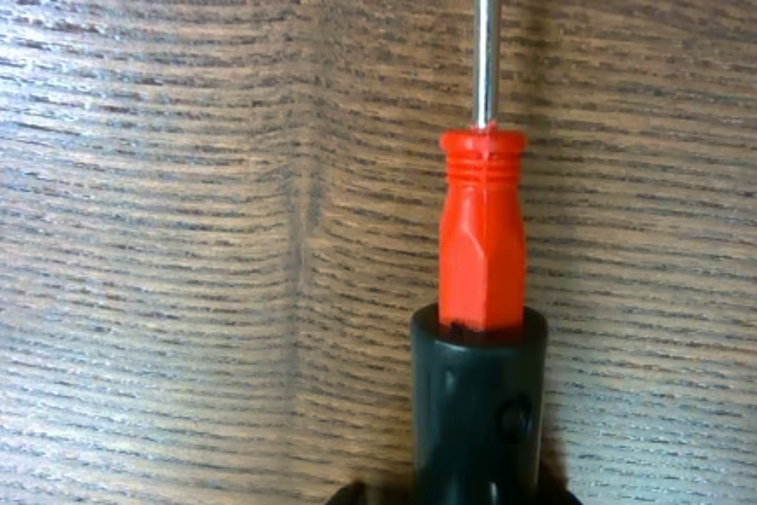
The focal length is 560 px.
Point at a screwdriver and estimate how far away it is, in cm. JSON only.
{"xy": [479, 334], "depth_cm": 7.0}
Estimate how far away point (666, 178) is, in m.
0.077
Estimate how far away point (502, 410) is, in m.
0.071
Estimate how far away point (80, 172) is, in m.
0.076
